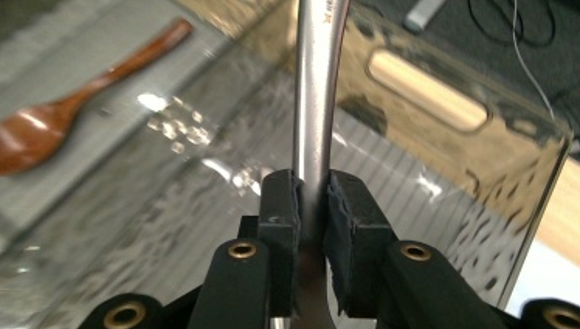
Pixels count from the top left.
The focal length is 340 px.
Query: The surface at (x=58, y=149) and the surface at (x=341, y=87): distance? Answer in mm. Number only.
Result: 210
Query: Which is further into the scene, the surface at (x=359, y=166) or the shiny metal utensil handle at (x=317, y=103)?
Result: surface at (x=359, y=166)
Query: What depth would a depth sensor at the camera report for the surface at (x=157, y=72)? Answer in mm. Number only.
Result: 259
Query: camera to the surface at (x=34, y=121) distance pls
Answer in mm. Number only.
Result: 216
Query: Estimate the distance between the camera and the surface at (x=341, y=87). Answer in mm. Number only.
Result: 260
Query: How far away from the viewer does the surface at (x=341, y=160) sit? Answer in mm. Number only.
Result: 247
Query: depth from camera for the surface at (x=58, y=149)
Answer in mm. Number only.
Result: 228
